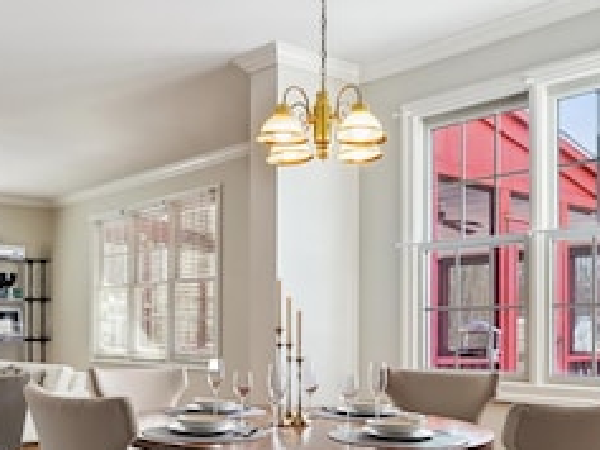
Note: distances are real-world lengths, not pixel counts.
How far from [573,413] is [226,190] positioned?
5280 mm

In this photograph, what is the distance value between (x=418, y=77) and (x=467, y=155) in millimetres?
576

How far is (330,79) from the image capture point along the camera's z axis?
16.8 ft

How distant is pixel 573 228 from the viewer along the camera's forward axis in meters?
4.06

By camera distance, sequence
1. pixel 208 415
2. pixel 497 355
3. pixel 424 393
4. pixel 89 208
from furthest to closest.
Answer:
1. pixel 89 208
2. pixel 497 355
3. pixel 424 393
4. pixel 208 415

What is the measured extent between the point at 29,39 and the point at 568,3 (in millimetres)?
2859

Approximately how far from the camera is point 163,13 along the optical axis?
4.30m

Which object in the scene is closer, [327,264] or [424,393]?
[424,393]

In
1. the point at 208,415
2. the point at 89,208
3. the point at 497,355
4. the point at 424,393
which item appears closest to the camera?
the point at 208,415

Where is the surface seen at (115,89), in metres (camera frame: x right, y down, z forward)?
(-1.23, -0.87, 5.54)

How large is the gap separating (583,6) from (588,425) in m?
2.69

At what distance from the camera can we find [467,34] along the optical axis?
4.55 m

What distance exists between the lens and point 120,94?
5.65 m

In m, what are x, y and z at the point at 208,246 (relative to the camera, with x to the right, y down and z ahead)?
(-0.81, 0.22, 7.23)

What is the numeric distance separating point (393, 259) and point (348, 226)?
15.1 inches

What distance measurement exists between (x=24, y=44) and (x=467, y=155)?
101 inches

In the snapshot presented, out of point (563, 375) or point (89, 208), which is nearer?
point (563, 375)

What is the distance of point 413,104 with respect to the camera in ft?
16.0

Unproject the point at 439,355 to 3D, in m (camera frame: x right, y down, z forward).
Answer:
(0.81, 0.77, 4.63)

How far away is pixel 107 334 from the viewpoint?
338 inches

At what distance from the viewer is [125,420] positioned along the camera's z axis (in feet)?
6.96

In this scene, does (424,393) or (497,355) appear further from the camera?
(497,355)

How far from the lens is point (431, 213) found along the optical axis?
4789 millimetres
